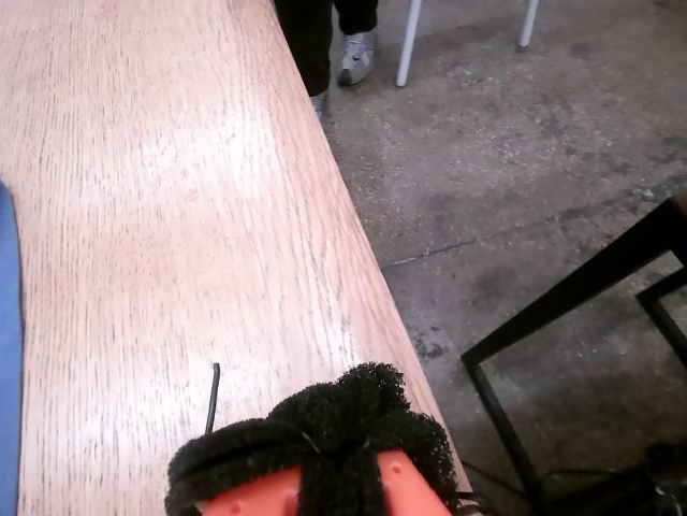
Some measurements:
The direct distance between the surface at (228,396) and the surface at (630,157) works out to 148.1 centimeters.
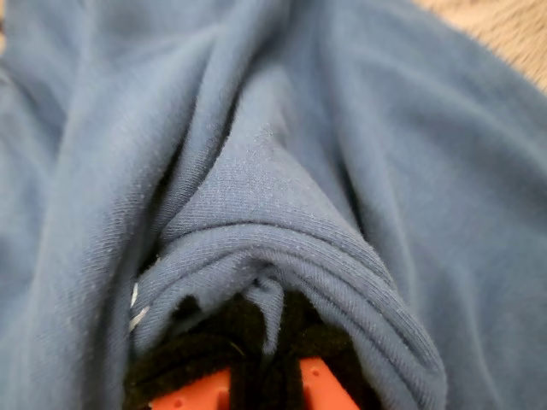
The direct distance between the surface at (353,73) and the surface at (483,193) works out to 6.8 centimeters.
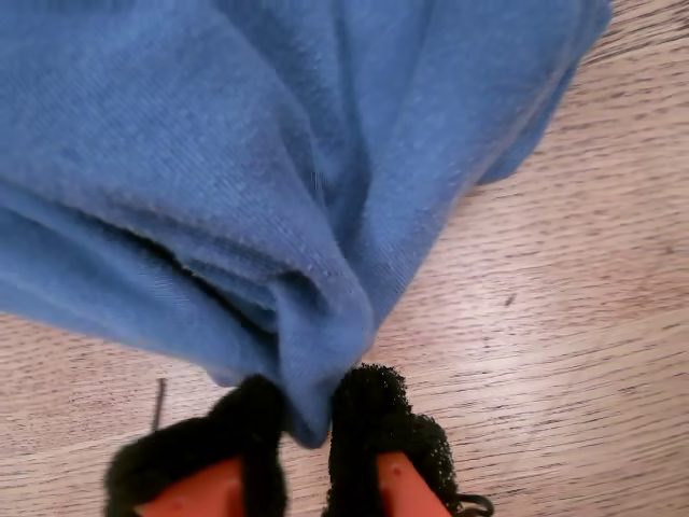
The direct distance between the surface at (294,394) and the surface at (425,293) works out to 4.8 centimeters.
